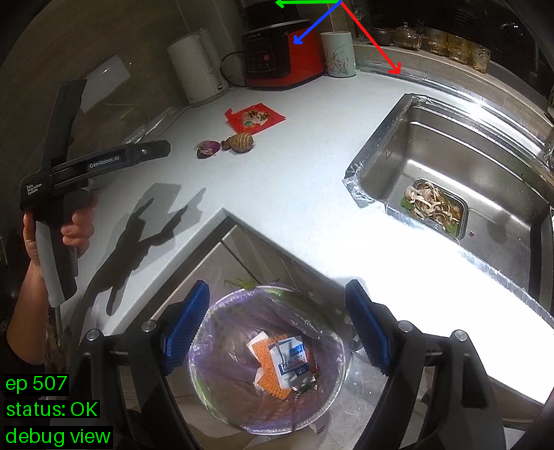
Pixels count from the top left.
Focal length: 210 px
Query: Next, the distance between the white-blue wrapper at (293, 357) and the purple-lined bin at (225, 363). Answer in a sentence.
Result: I'd say 14.0 centimetres.
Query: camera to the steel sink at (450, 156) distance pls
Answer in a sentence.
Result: The camera is 38.2 centimetres from the steel sink at (450, 156).
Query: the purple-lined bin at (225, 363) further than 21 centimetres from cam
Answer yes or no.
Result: Yes.
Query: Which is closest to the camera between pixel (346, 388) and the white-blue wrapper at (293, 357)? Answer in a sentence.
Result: Pretty sure it's the white-blue wrapper at (293, 357).
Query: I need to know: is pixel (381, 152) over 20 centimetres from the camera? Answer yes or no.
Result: Yes.
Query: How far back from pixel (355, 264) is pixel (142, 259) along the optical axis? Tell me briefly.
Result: About 7.3 centimetres.
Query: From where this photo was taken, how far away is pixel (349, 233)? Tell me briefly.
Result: Around 21.0 centimetres.
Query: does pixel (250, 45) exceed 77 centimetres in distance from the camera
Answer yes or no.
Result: No.
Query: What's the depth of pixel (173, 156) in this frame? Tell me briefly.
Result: Roughly 41.1 centimetres from the viewpoint.
